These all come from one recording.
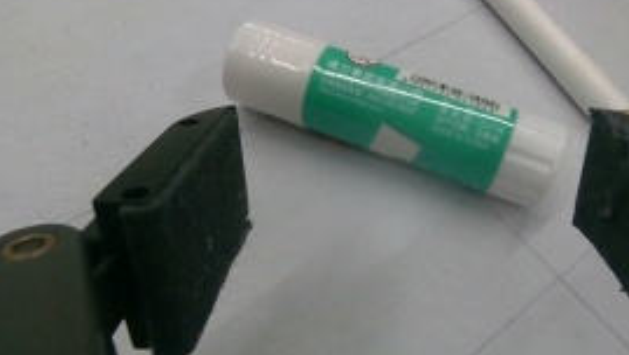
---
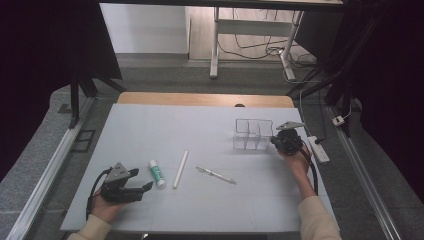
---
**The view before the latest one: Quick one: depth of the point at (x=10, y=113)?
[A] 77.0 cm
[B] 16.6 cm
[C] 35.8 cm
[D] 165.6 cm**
[B]

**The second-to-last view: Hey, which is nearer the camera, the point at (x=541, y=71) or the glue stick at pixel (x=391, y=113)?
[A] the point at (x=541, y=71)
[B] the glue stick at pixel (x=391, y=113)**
[B]

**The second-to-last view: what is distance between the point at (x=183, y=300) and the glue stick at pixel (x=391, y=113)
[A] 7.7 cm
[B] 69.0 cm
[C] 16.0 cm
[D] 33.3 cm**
[A]

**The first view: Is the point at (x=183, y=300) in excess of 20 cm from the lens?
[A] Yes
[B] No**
[B]

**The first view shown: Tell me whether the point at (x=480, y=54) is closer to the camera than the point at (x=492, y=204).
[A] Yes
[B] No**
[B]

